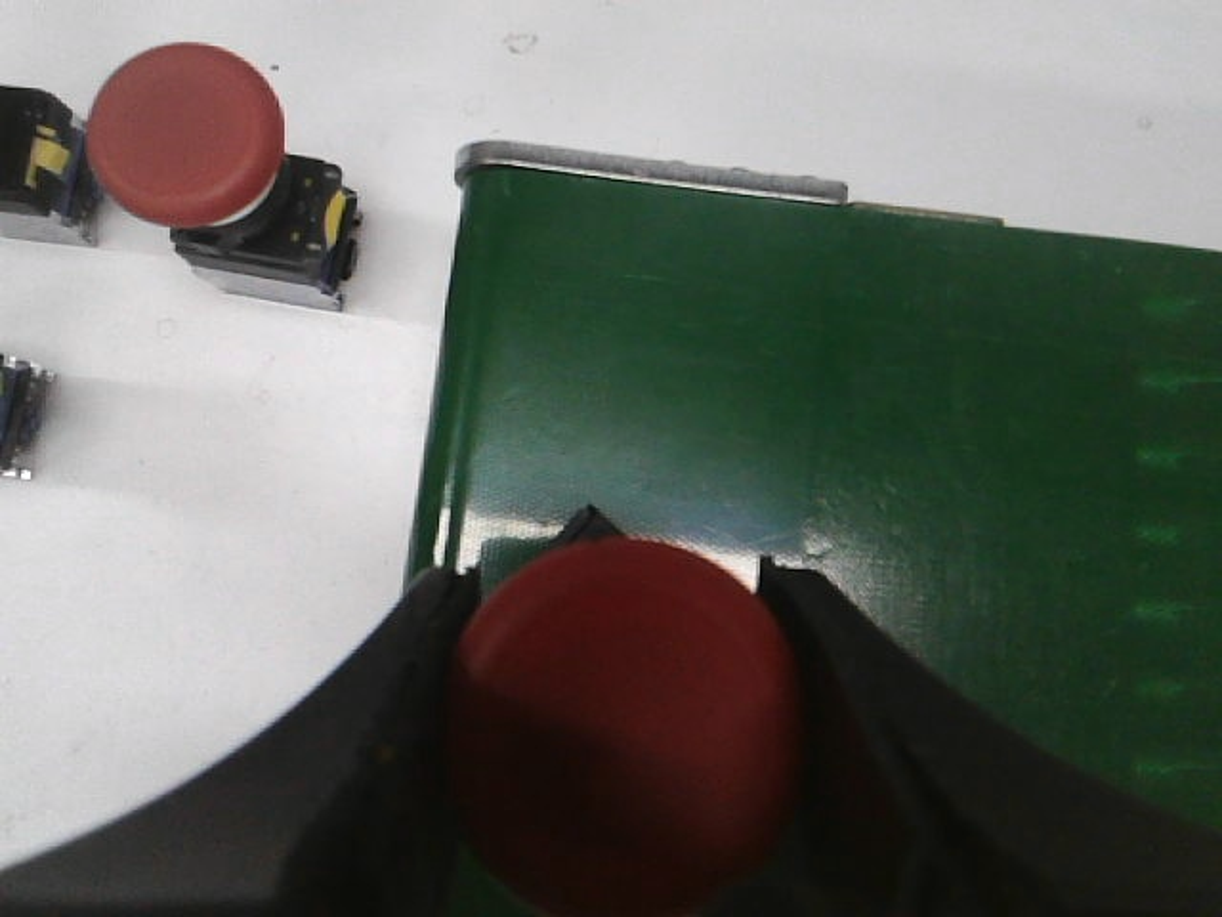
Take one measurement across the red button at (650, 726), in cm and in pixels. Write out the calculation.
True size ≈ 3.7 cm
Opposite edges: (449, 726), (797, 726)
Apparent size = 797 - 449 = 348 px
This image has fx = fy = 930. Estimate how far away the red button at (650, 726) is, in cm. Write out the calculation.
Depth = focal length · true size / apparent size = 930 · 3.7 / 348 = 9.9 cm
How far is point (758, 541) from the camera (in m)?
0.182
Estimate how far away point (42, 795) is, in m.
0.235
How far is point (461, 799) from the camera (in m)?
0.099
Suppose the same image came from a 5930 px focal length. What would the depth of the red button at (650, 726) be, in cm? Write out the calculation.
Depth = focal length · true size / apparent size = 5930 · 3.7 / 348 = 63.0 cm
